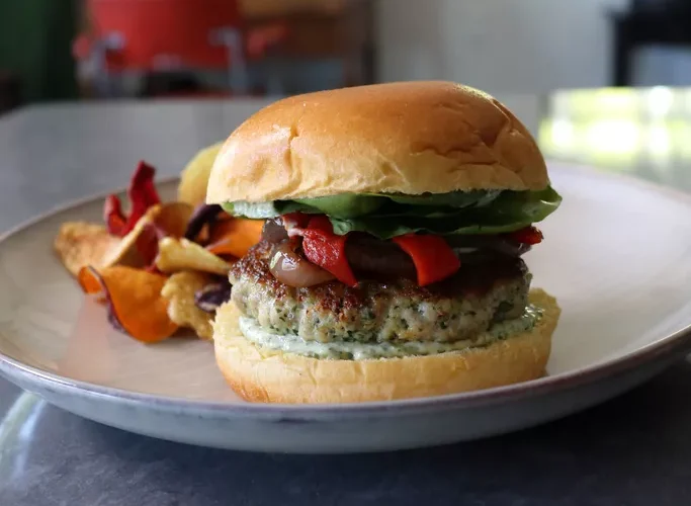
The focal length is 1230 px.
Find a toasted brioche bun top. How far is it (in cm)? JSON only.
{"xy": [376, 145], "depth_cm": 37.1}
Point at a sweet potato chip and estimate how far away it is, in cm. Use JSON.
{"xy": [132, 301], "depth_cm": 46.8}
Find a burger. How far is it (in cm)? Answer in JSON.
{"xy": [382, 246], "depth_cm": 39.5}
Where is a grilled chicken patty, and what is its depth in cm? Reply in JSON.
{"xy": [383, 302], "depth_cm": 38.6}
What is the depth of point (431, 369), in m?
0.38
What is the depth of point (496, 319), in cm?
40.1
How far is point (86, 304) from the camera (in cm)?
49.9
